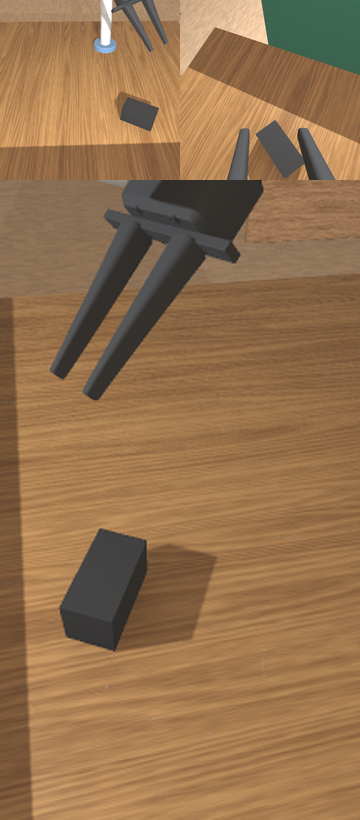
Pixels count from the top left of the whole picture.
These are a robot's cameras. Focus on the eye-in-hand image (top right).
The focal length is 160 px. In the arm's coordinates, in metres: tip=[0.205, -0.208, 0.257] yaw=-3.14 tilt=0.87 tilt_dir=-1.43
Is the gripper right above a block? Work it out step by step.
Block: pixel (280, 149)
Spot straight below the gripper: (280, 143)
Offset right in the image ≈ -0.001 m
Offset up in the image ≈ -0.010 m
Image right, in the arm's axes = (cos(yaw), sin(yaw)) = (cos(-3.14), sin(-3.14)) = (-1.000, -0.002)
Image up, in the arm's axes = (-sin(yaw), cos(yaw)) = (0.002, -1.000)
Move = offset right × image right + offset up × image up = -0.001 × (-1.000, -0.002) + (-0.010) × (0.002, -1.000) = (0.001, 0.010) m
New position = tip + move = (0.205, -0.208) + (0.001, 0.010) = (0.206, -0.198) m
Length of the move = √(0.001² + 0.010²) = 0.010 m
Lined up (within 0.02 m)? 0.010 < 0.02, so yes
